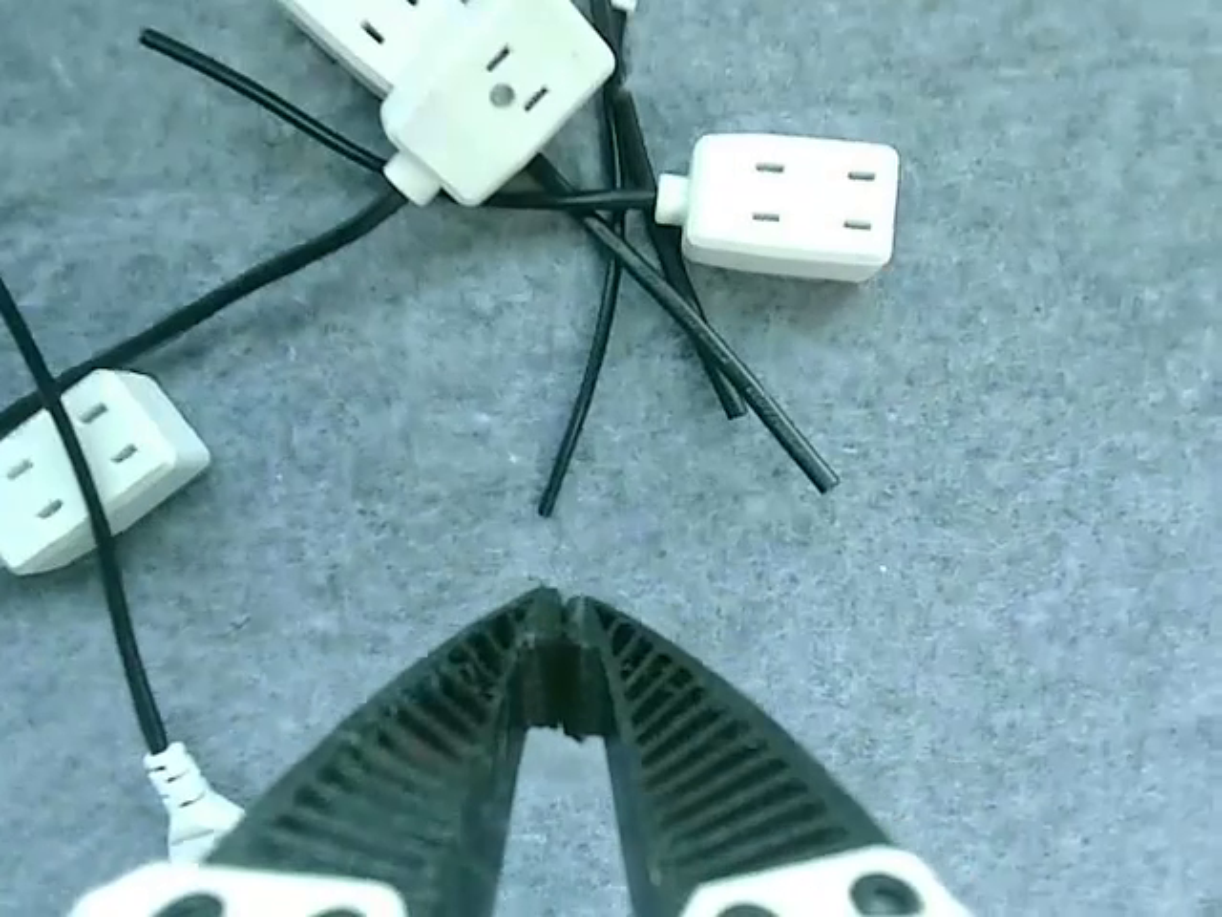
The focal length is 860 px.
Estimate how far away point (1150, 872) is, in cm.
23.2
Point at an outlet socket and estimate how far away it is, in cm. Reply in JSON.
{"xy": [789, 207], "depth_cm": 20.6}
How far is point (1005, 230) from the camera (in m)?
0.229
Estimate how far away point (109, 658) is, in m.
0.223
